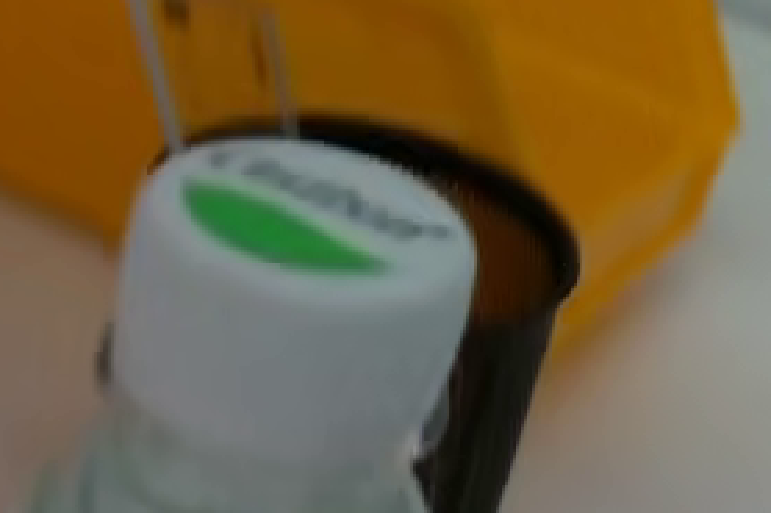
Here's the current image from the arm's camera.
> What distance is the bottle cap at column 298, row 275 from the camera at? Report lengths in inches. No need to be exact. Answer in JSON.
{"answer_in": 6}
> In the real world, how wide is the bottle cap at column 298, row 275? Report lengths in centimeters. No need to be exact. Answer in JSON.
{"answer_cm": 3}
